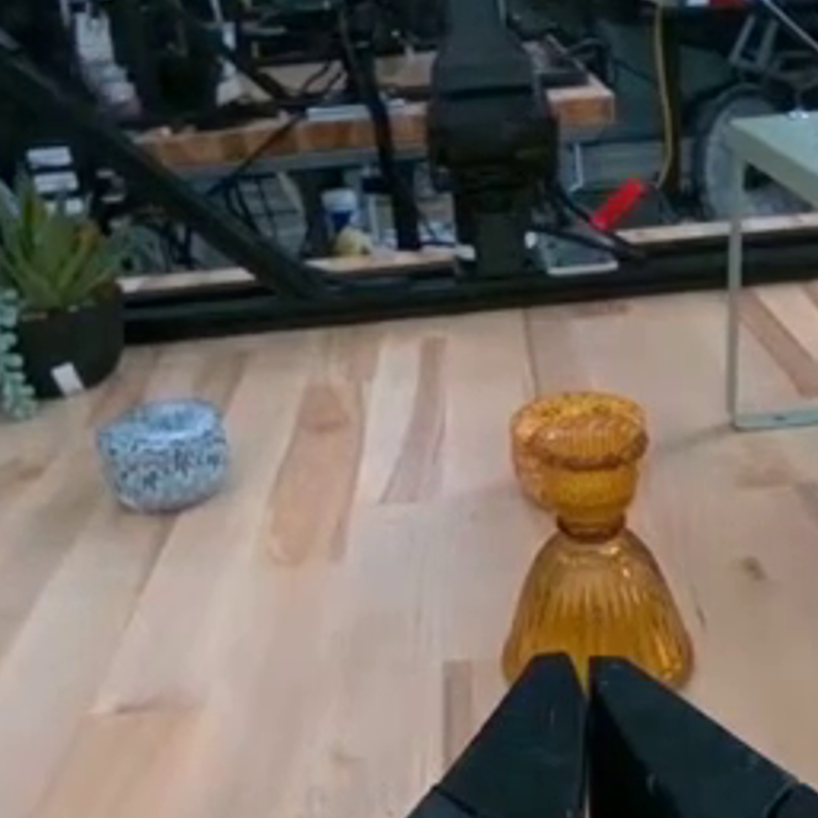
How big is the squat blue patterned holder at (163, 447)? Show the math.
Real span ≈ 6.0 cm
Edges: (103, 456), (227, 456)
Apparent span = 227 - 103 = 124 px
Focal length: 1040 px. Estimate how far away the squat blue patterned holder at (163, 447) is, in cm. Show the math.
Distance from the camera = focal length * real span / apparent span = 1040 * 6.0 / 124 = 50.3 cm
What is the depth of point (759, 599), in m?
0.411
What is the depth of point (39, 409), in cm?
66.0
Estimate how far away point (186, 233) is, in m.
0.806
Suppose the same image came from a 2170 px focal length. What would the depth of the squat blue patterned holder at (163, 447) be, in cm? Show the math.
Distance from the camera = focal length * real span / apparent span = 2170 * 6.0 / 124 = 105.0 cm
